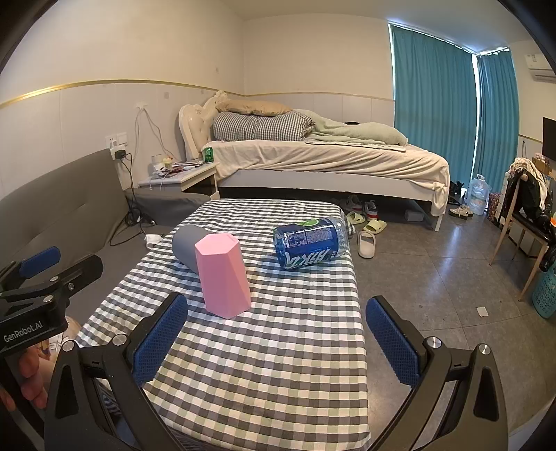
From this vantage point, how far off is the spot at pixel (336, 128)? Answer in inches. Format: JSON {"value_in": 71.9}
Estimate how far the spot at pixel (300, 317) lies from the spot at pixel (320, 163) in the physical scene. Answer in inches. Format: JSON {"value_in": 53.4}
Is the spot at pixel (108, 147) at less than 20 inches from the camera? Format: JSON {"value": false}
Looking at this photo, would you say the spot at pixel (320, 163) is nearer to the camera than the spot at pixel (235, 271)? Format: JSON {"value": false}
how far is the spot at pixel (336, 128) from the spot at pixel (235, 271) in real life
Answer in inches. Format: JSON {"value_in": 78.6}
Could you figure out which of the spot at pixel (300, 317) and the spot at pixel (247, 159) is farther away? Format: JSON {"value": "spot at pixel (247, 159)"}
